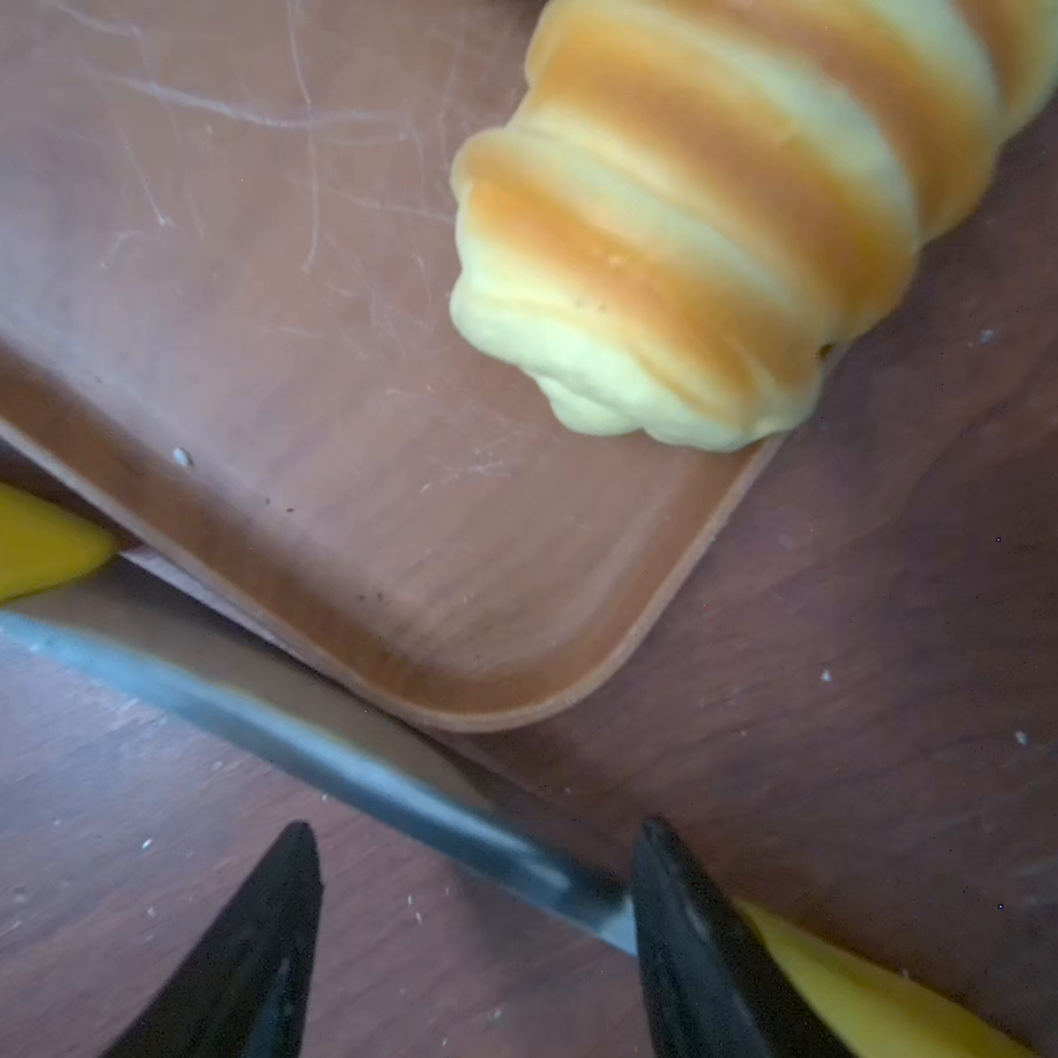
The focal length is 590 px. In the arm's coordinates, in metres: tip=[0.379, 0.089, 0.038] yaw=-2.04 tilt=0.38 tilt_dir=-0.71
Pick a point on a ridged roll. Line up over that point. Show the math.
Ridged roll: at (715, 212)
Spot straight below the gripper: (478, 799)
Error right in the picture ~ 0.028 m
Error up in the picture ~ 0.088 m
Picture right, in the arm's axes = (cos(yaw), sin(yaw)) = (cos(-2.04), sin(-2.04)) = (-0.452, -0.892)
Picture up, in the arm's axes = (-sin(yaw), cos(yaw)) = (0.892, -0.452)
Move = error right * picture right + error up * picture up = 0.028 * (-0.452, -0.892) + 0.088 * (0.892, -0.452) = (0.066, -0.065) m
New position = tip + move = (0.379, 0.089) + (0.066, -0.065) = (0.445, 0.024) m
Length of the move = sqrt(0.066**2 + (-0.065)**2) = 0.093 m
Already lined up (within 0.02 m)? 0.093 >= 0.02, so no
